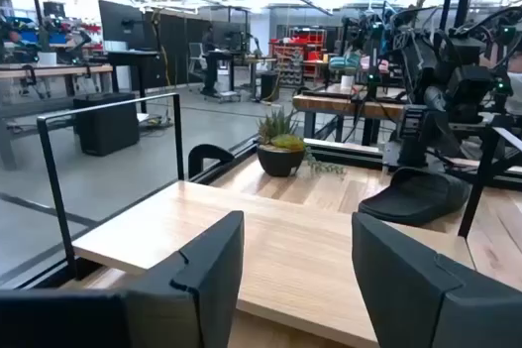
Range to the plank at pixel x=182, y=224?
Approx. 38.6cm.
In which direction and by how much should the end effector translate sideways to align with the plank at pixel x=182, y=224?
12.0cm left.
